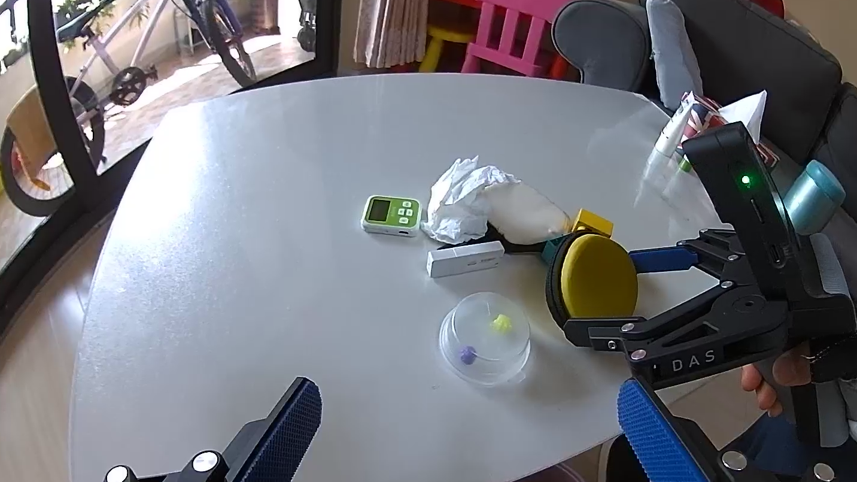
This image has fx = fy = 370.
the green timer measured width	4.6 cm
camera-to-green timer distance	28.9 cm
